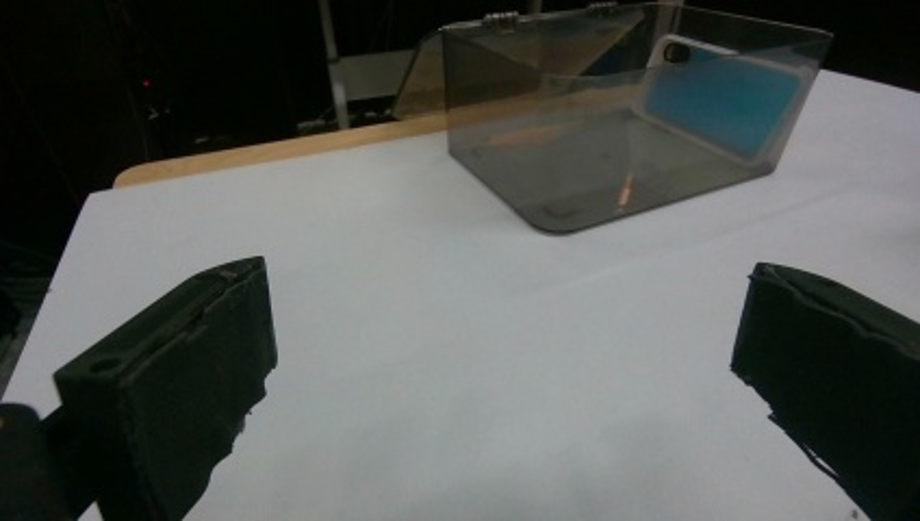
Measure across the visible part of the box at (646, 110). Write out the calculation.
Real size ≈ 25.9 cm
Edges: (448, 134), (808, 92)
Apparent size = √((808 - 448)² + (134 - 92)²) = 362 px
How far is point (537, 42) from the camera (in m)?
0.41
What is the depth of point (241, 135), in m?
1.60
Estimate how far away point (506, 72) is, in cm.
28.4
